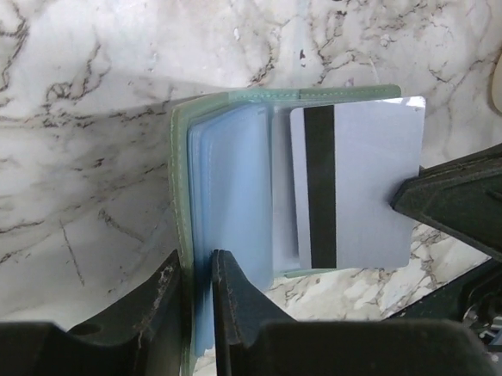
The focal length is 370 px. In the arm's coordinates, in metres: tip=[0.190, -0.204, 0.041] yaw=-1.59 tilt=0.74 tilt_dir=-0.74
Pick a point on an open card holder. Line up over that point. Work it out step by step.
Open card holder: at (230, 189)
Going straight down, the gripper lands at: (169, 232)
Gap right in the picture ≈ 0.013 m
Gap up in the picture ≈ 0.026 m
Picture right, in the arm's axes = (cos(yaw), sin(yaw)) = (cos(-1.59), sin(-1.59)) = (-0.019, -1.000)
Picture up, in the arm's axes = (-sin(yaw), cos(yaw)) = (1.000, -0.019)
Move = gap right × picture right + gap up × picture up = 0.013 × (-0.019, -1.000) + 0.026 × (1.000, -0.019) = (0.026, -0.013) m
New position = tip + move = (0.190, -0.204) + (0.026, -0.013) = (0.216, -0.217) m
Length of the move = √(0.026² + (-0.013)²) = 0.029 m
Lined up before moving (within 0.02 m)? 0.029 ≥ 0.02, so no
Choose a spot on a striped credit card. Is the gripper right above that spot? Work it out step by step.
Striped credit card: at (368, 189)
Going straight down, the gripper lands at: (169, 232)
Gap right in the picture ≈ 0.079 m
Gap up in the picture ≈ 0.021 m
Picture right, in the arm's axes = (cos(yaw), sin(yaw)) = (cos(-1.59), sin(-1.59)) = (-0.019, -1.000)
Picture up, in the arm's axes = (-sin(yaw), cos(yaw)) = (1.000, -0.019)
Move = gap right × picture right + gap up × picture up = 0.079 × (-0.019, -1.000) + 0.021 × (1.000, -0.019) = (0.019, -0.079) m
New position = tip + move = (0.190, -0.204) + (0.019, -0.079) = (0.209, -0.283) m
Length of the move = √(0.019² + (-0.079)²) = 0.081 m
Lined up (within 0.02 m)? 0.081 ≥ 0.02, so no
